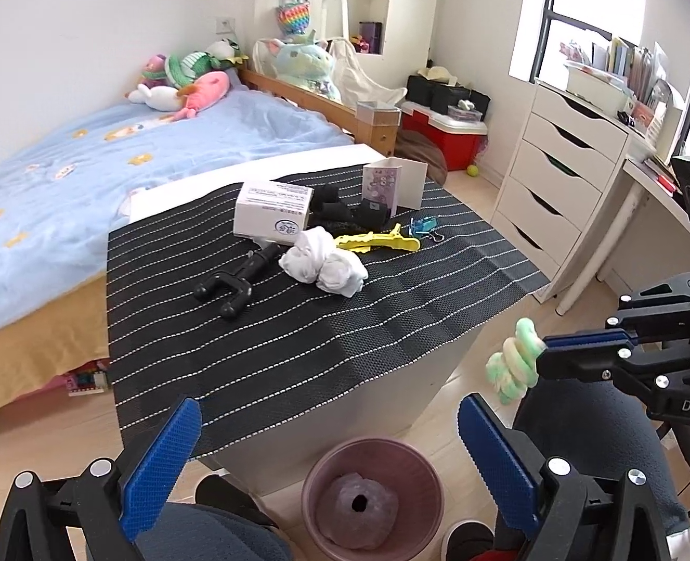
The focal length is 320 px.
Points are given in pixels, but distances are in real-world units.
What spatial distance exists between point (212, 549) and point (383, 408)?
0.34 metres

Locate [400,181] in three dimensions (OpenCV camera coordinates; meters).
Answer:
(0.063, -0.112, 0.348)

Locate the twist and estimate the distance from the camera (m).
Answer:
(513, 370), 0.151 m

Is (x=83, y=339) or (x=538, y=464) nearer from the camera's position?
(x=538, y=464)

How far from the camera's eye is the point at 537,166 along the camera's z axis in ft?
2.79

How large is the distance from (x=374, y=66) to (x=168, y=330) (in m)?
1.67

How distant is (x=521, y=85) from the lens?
48.19 inches

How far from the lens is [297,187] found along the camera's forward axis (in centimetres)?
29.0

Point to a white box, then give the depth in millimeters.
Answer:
(273,214), 276 millimeters

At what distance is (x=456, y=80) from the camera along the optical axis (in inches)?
55.51

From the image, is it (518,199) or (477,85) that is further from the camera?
(477,85)

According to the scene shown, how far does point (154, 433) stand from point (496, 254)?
35.4 centimetres

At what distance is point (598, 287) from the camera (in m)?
1.13

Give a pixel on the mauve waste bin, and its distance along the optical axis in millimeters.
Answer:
(422, 472), 421 millimeters

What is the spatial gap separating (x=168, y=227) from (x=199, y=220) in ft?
0.13

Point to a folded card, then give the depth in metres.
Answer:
(393, 188), 0.332 metres

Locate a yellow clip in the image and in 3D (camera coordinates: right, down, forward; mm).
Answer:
[378,240], at (32, -39, 308)

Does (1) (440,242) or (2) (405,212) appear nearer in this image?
(1) (440,242)

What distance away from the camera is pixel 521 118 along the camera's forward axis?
131.1cm

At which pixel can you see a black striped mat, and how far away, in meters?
(326, 323), 0.239 meters

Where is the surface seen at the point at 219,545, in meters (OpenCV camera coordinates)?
(-0.073, 0.154, 0.129)

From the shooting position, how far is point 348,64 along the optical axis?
127.9 centimetres

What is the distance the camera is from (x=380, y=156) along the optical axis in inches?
19.47
